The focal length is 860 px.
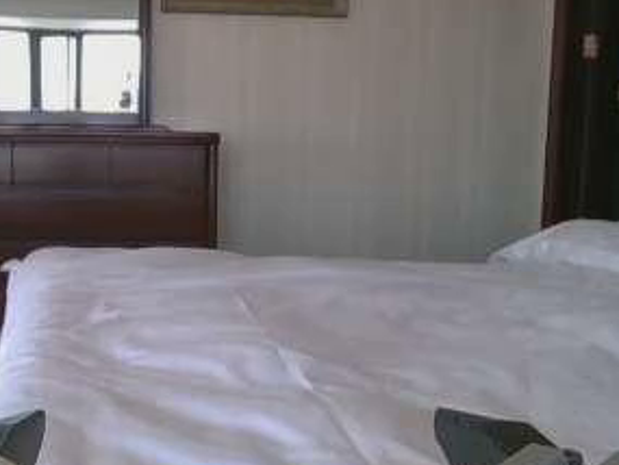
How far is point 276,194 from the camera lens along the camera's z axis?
373.8 centimetres

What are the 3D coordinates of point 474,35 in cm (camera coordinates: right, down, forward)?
(71.2, -86.2, 388.2)

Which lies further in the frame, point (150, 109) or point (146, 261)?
point (150, 109)

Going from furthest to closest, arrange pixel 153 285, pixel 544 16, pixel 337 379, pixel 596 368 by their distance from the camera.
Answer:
pixel 544 16 > pixel 153 285 > pixel 596 368 > pixel 337 379

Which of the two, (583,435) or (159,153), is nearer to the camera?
(583,435)

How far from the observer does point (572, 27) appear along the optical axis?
3.847m

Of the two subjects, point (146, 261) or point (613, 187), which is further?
point (613, 187)

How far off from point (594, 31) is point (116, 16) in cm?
203.3

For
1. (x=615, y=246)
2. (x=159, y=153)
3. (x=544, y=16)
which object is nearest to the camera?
(x=615, y=246)

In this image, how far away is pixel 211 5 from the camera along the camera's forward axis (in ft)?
11.725

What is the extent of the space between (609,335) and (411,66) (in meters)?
2.892

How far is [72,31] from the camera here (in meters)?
3.407

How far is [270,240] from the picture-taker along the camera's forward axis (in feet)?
12.309

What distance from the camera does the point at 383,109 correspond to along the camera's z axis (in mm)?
3817

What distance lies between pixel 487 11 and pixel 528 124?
0.535 m

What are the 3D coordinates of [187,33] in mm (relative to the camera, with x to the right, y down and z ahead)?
(-513, -835, 3571)

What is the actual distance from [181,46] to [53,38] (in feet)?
1.750

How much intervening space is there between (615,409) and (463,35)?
324.2 centimetres

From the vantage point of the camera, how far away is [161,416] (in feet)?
2.391

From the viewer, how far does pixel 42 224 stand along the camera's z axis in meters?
3.041

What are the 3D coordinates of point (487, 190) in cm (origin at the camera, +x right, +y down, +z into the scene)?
(78.4, -18.9, 397.4)

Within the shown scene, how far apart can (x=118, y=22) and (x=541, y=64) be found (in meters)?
1.882

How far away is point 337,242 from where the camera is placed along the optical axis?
3826 millimetres
